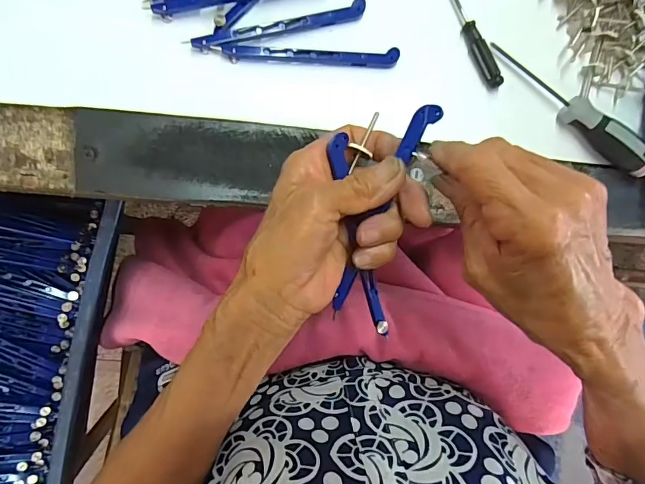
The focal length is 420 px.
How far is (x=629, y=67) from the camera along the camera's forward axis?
335mm

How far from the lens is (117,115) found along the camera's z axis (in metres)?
0.259

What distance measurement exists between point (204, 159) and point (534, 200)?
0.190 m

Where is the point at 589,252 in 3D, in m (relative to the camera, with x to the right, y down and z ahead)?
(0.114, 0.005, 0.182)

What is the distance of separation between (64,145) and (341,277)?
19.4 cm

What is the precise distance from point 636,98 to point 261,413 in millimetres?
377

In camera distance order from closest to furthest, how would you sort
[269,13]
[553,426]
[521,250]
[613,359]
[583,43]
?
[521,250]
[613,359]
[269,13]
[583,43]
[553,426]

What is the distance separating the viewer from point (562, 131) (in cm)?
32.5

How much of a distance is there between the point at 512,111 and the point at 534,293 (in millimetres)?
191

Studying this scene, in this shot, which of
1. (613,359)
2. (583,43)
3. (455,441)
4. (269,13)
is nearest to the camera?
(613,359)

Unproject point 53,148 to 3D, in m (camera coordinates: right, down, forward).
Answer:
(-0.169, -0.058, 0.263)

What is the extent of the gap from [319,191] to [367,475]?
158 mm

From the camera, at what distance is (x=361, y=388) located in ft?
0.976

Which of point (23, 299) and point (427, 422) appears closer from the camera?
point (427, 422)

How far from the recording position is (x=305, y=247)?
0.202 metres

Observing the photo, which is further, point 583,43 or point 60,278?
point 60,278

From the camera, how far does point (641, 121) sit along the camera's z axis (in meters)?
0.342

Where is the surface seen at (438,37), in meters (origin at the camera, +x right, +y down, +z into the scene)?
(0.084, -0.149, 0.310)

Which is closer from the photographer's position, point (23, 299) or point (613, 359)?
point (613, 359)

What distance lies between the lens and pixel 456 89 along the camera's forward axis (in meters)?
0.311

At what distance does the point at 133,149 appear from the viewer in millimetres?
260

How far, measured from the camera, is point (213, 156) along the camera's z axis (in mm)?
268

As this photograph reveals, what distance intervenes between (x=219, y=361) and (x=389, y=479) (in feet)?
0.373
